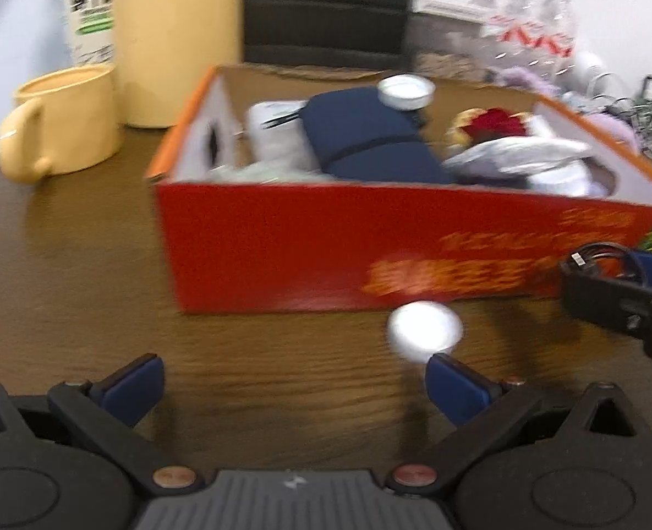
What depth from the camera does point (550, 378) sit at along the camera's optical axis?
17.0cm

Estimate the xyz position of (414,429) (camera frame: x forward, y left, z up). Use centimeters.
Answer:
(14.9, -3.5, -6.4)

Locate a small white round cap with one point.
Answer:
(426,329)

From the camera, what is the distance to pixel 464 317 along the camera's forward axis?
0.20m

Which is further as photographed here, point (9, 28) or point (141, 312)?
point (9, 28)

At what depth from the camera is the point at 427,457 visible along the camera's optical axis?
0.220ft

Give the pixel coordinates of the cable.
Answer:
(596, 257)

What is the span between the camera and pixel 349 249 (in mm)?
168

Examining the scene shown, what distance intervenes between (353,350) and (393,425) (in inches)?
1.57

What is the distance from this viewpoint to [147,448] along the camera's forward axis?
6.6cm

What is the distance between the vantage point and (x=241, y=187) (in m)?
0.14

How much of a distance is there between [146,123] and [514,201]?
1.148 feet

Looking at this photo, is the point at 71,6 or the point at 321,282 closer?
the point at 321,282

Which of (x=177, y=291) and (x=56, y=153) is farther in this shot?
(x=56, y=153)

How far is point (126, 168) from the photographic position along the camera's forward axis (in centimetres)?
30.4

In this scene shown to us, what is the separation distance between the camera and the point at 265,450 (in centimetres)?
13.8

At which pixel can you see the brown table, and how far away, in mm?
(51, 285), 190 mm

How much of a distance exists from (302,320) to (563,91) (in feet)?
2.22

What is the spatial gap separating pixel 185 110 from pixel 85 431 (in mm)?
182

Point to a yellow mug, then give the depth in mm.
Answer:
[68,131], 273 mm

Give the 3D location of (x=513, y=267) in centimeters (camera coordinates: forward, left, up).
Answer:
(19.0, -9.3, -0.2)
